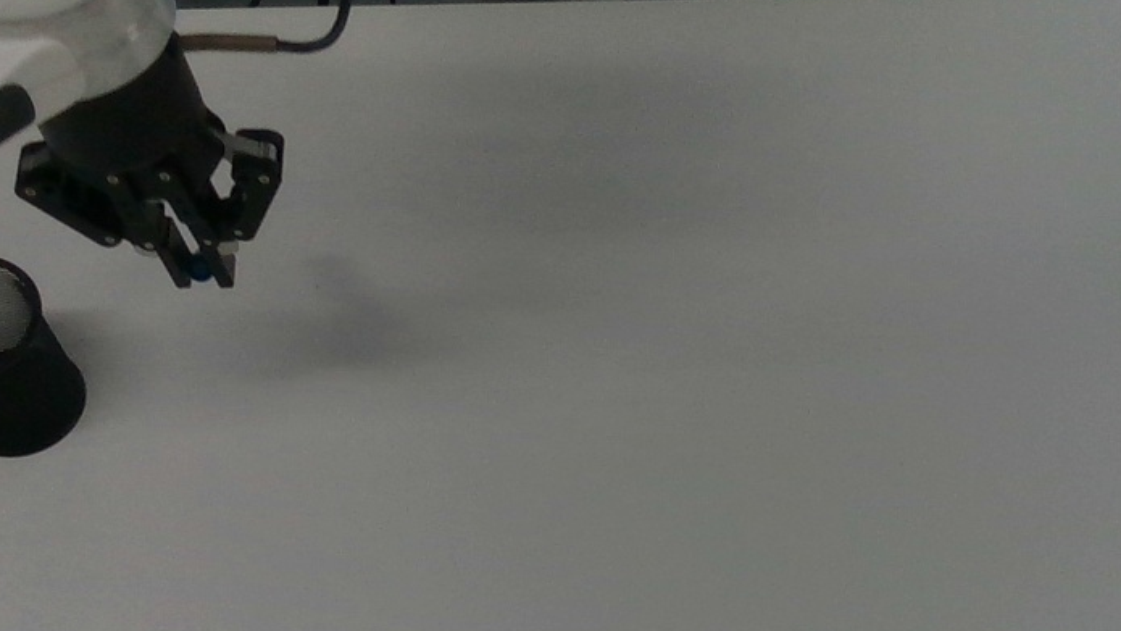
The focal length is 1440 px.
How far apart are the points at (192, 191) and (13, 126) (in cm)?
12.6
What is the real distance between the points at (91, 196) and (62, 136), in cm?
10.5
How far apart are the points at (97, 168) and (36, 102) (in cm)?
6.5
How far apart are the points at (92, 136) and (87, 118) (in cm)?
1.1
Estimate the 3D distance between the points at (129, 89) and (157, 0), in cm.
4.2
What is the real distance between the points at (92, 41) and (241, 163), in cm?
12.5
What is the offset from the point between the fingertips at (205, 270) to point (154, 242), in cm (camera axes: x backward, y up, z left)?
4.4, 0.6, 1.3
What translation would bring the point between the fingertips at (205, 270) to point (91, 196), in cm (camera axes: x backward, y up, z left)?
4.9, 2.9, 4.4
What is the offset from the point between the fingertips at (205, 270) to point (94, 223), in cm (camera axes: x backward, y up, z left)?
6.0, 1.3, 3.8
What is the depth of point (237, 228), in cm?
74.1
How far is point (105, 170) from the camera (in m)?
0.66
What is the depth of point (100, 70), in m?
0.60
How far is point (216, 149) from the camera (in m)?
0.69
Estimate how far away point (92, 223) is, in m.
0.73
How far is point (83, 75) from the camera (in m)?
0.60
